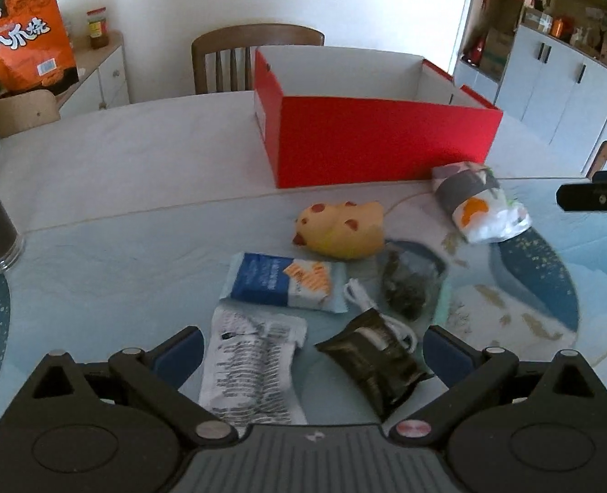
Seen from the camera, of pixel x=169, y=9 and pixel x=61, y=48 the further one is pixel x=169, y=9.
Compared with pixel x=422, y=404, pixel x=254, y=198 is farther from the lens by 0.140 metres.
distance from pixel x=84, y=98 to pixel x=61, y=48 is roughly 0.169 metres
Between pixel x=169, y=419 and pixel x=84, y=98, the one that comes first in depth is pixel x=169, y=419.
Pixel x=539, y=229 is at a depth of 0.363 metres.
